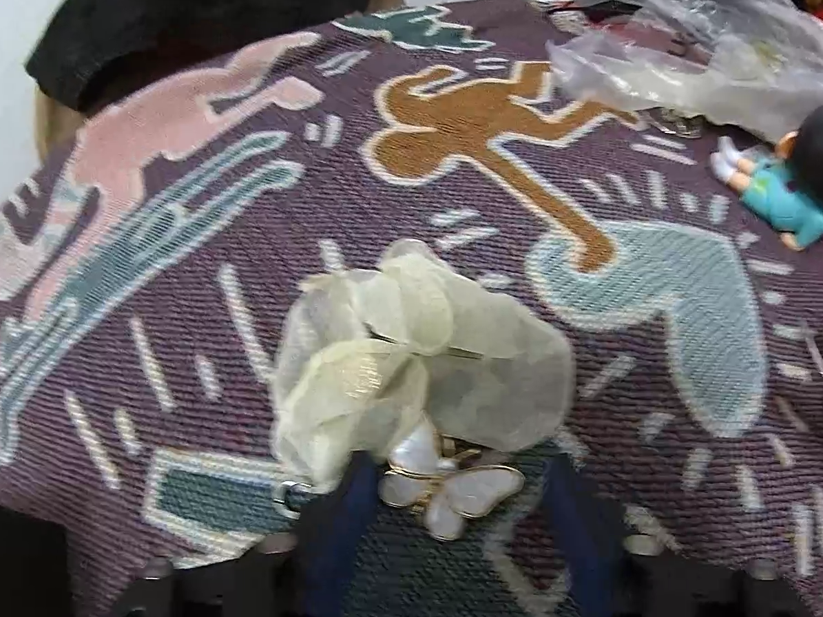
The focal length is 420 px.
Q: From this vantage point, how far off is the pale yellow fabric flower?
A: about 13.2 centimeters
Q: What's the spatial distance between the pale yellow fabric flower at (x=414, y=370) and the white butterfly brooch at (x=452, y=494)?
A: about 4.0 centimeters
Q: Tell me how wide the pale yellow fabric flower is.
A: about 9.5 centimeters
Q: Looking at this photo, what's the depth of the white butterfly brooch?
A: about 11.9 centimeters
